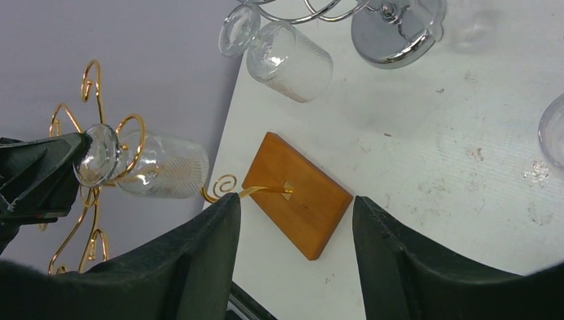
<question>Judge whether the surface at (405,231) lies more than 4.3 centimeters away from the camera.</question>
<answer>Yes.</answer>
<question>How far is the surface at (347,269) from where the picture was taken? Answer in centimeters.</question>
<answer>51.8</answer>
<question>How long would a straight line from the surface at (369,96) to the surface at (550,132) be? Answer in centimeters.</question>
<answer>32.5</answer>
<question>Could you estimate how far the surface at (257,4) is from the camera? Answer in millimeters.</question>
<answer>342</answer>
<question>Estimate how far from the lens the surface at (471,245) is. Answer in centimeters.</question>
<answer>40.3</answer>
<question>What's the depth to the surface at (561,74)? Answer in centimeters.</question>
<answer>36.0</answer>
